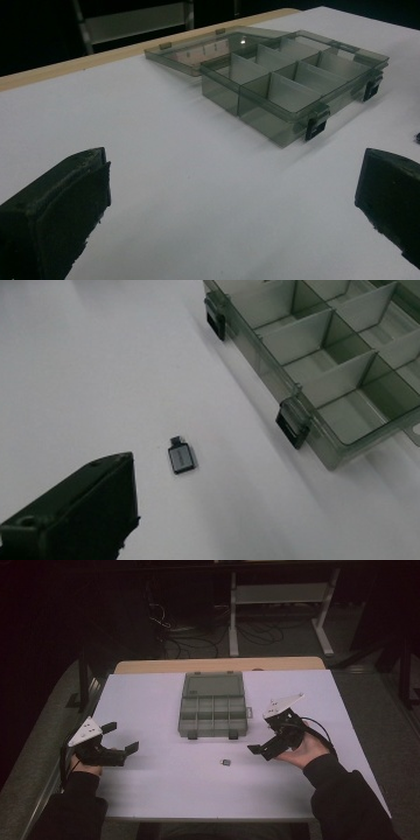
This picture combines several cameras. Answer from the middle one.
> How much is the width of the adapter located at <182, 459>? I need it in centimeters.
1.7
